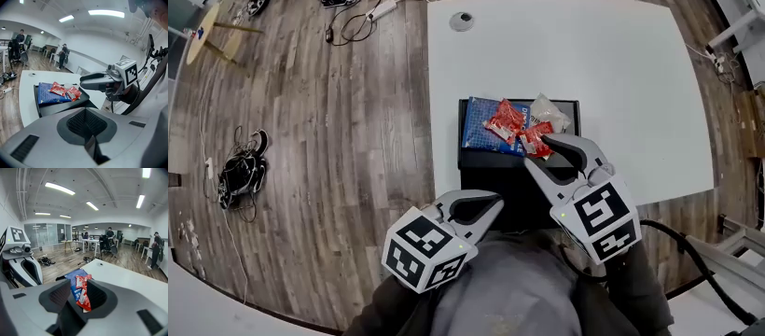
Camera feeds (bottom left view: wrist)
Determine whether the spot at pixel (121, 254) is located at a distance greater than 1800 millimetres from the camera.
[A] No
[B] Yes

[B] Yes

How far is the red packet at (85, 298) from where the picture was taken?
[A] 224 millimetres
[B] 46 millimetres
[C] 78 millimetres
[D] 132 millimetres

[D] 132 millimetres

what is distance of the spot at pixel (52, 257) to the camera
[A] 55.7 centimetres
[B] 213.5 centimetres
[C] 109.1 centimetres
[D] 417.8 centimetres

[B] 213.5 centimetres

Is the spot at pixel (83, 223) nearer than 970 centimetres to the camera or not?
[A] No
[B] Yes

[B] Yes

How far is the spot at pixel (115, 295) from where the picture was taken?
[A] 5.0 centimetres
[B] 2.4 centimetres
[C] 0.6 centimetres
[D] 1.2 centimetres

[A] 5.0 centimetres

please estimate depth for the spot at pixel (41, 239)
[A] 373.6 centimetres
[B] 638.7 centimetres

[A] 373.6 centimetres

